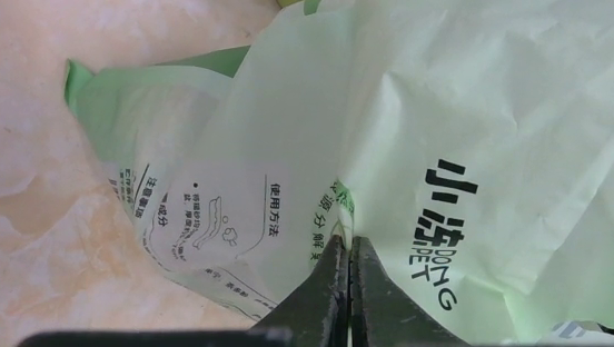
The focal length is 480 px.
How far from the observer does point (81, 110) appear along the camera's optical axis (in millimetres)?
287

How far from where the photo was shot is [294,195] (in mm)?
160

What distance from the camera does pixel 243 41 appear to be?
35.2 cm

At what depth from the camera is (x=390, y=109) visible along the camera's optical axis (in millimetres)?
125

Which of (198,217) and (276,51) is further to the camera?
(198,217)

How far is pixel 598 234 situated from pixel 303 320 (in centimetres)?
9.8

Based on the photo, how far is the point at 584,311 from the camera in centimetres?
14.6

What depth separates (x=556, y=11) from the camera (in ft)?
0.37

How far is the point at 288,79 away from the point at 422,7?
49mm

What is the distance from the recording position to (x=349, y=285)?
108 millimetres

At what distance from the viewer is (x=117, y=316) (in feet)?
0.95

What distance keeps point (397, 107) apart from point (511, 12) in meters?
0.04

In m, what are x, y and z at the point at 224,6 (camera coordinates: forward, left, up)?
(0.347, 0.057, 0.117)

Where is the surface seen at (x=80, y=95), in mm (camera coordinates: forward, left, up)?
(289, 129, 45)

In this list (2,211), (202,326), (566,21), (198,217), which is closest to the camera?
(566,21)

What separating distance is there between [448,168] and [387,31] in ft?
0.13

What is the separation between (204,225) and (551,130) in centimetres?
12.9

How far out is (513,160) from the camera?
0.12m

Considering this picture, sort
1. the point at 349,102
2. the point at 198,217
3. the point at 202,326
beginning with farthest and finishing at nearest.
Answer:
the point at 202,326 → the point at 198,217 → the point at 349,102

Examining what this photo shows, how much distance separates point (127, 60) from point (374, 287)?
26.4 centimetres

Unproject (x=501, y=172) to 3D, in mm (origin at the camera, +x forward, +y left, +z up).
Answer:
(124, -52, 0)

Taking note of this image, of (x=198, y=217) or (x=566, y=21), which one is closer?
(x=566, y=21)

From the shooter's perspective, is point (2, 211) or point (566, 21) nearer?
point (566, 21)
